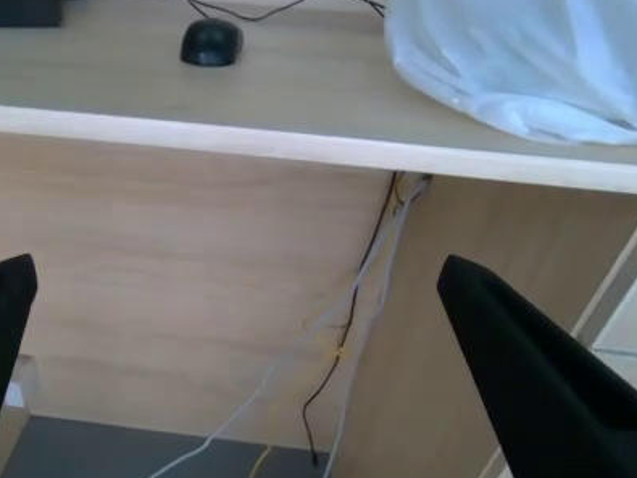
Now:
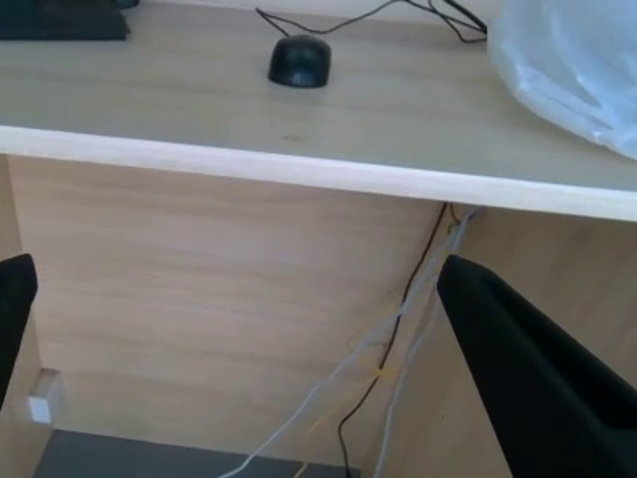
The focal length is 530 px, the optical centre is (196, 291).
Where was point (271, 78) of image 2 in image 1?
[183, 58]
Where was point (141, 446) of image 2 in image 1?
[112, 429]
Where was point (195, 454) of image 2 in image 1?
[165, 437]
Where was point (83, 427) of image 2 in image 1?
[57, 411]
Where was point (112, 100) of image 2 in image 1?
[22, 78]
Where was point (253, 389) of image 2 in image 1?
[219, 373]
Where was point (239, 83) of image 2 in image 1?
[151, 63]
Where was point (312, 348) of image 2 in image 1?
[272, 330]
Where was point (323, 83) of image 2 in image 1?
[231, 61]
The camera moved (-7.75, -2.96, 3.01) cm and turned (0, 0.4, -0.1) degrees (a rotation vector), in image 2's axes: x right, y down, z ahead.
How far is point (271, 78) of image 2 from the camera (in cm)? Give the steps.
Match in image 1: (183, 58)
Lens distortion: small
Without the rotation = (183, 58) rotated by (0, -0.4, 0.1) degrees = (180, 58)
Shift in x = 180 - 271 = -91 px
Pixels from centre = 180 - 196 = -16 px
Depth = (focal length × move right - pixels from centre × move ahead) / shift = (530 × (-7.75) - (-16) × 3.01) / (-91) = (-4107.5 - (-48.16)) / (-91) = -4059.34 / (-91) = 44.6 cm
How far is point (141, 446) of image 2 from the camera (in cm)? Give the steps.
Match in image 1: (112, 429)
Lens distortion: small
Without the rotation = (112, 429) rotated by (0, -0.4, 0.1) degrees = (108, 429)
Shift in x = 108 - 141 = -33 px
Pixels from centre = 108 - 196 = -88 px
Depth = (focal length × move right - pixels from centre × move ahead) / shift = (530 × (-7.75) - (-88) × 3.01) / (-33) = (-4107.5 - (-264.88)) / (-33) = -3842.62 / (-33) = 116.4 cm
